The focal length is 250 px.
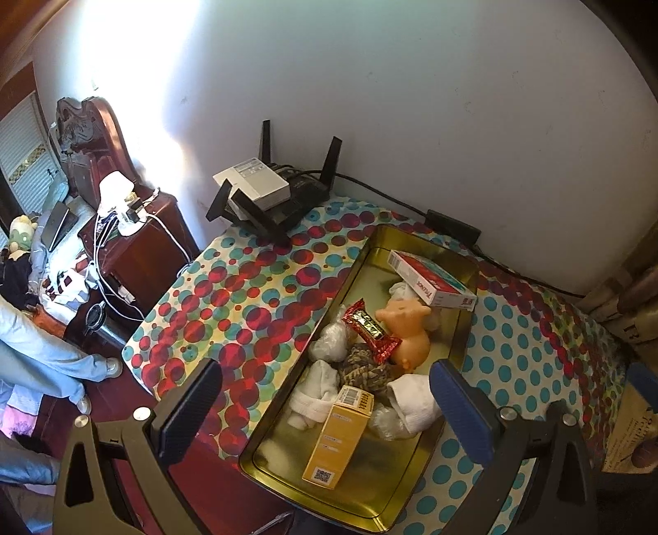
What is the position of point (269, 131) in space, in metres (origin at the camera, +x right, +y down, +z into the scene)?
(-0.105, -0.291, 0.408)

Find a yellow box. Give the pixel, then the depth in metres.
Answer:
(339, 440), 0.168 metres

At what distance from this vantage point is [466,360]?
0.28m

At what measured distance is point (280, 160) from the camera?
46.4 centimetres

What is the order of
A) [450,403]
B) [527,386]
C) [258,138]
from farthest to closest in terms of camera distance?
1. [258,138]
2. [527,386]
3. [450,403]

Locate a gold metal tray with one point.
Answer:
(372, 508)

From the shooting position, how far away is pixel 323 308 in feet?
1.05

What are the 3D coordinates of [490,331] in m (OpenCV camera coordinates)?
(0.233, 0.066, 0.295)

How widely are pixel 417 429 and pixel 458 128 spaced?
0.36 m

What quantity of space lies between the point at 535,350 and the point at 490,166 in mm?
280

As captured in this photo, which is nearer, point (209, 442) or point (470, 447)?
point (470, 447)

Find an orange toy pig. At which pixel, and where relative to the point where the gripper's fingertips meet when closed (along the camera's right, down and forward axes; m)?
[405,333], offset (0.079, 0.014, 0.104)

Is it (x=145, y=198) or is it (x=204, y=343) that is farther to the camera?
(x=145, y=198)

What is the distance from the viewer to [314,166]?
1.448 feet

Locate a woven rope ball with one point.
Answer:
[364,368]

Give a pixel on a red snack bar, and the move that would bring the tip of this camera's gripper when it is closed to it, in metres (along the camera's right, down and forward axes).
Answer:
(370,329), offset (0.044, 0.009, 0.106)

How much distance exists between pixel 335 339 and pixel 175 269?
960 millimetres

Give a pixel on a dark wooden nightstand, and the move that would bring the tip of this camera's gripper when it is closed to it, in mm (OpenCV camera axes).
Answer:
[136, 247], offset (-674, -166, 582)

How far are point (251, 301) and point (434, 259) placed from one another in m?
0.26

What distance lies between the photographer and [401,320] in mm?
230

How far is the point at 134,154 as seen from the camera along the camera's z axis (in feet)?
2.33

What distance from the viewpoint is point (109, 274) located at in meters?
0.66

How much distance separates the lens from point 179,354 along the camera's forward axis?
0.916ft
